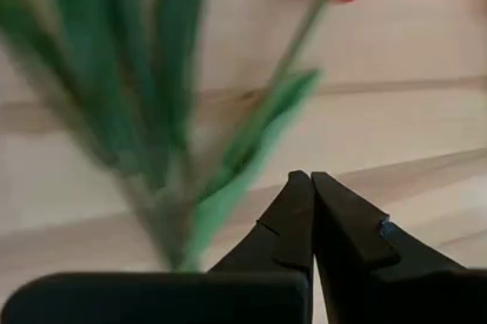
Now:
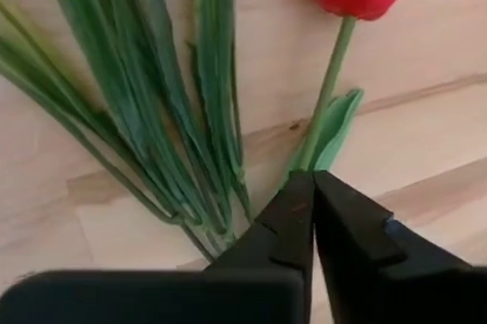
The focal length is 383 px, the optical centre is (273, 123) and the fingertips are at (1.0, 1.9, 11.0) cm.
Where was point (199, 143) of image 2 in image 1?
[149, 90]
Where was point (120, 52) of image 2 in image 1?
out of view
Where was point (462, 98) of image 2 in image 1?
[408, 99]
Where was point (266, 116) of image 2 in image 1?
[221, 79]
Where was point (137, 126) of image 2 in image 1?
[86, 56]
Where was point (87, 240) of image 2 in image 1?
[12, 172]
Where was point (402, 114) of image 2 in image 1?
[352, 103]
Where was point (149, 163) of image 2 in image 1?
[93, 100]
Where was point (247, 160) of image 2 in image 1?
[195, 118]
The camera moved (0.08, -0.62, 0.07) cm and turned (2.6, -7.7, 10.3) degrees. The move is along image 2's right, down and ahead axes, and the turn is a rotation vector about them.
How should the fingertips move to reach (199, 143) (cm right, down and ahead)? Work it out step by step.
Same point in image 1: (149, 90)
Lens distortion: small
Without the rotation = (149, 90) rotated by (-2.6, 7.7, -10.3) degrees = (202, 126)
Disparity in y = 126 - 143 = -17 px
Pixels from centre = 126 - 123 = 3 px
Depth = (focal length * move down - pixels from centre * move ahead) / disparity = (383 * (-0.62) - 3 * 0.07) / (-17) = (-237.46 - 0.21) / (-17) = -237.67 / (-17) = 14.0 cm
Right of the camera = (x - centre x) * depth / focal length = (199 - 273) * 14.0 / 383 = -2.7 cm
Down from the camera = (y - centre y) * depth / focal length = (143 - 123) * 14.0 / 383 = 0.7 cm
Offset = (right, down, depth) - fingertips = (-2.7, 0.7, 14.0) - (1.0, 1.9, 11.0) = (-3.7, -1.2, 3.0) cm
Between the fingers? no
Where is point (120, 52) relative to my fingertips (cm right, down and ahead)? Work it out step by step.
Same point in image 1: out of view, so can't triangulate
Estimated depth ≈ 13.0 cm
Right of the camera = (x - centre x) * depth / focal length = (120 - 273) * 13.0 / 383 = -5.2 cm
Down from the camera = (y - centre y) * depth / focal length = (52 - 123) * 13.0 / 383 = -2.4 cm
Offset = (right, down, depth) - fingertips = (-5.2, -2.4, 13.0) - (1.0, 1.9, 11.0) = (-6.2, -4.3, 2.0) cm
Between the fingers? no
